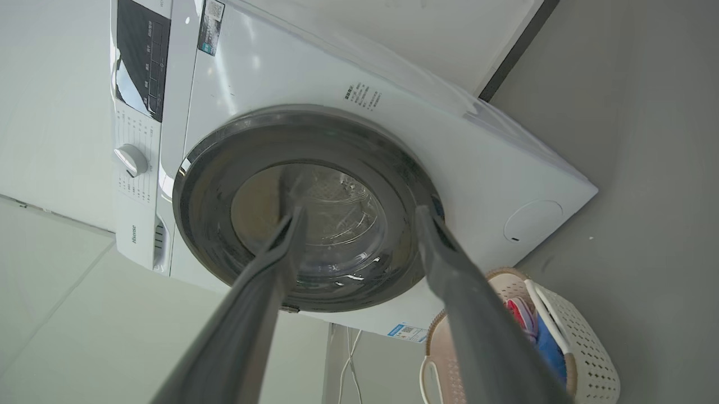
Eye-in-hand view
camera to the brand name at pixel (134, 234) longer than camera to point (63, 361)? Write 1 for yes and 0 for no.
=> 0
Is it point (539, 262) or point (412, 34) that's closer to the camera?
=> point (539, 262)
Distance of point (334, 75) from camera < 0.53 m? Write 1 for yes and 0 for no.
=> 1
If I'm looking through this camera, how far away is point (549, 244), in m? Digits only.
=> 0.592
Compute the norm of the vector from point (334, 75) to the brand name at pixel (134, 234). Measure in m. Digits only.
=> 0.524
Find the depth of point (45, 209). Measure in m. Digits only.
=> 1.272
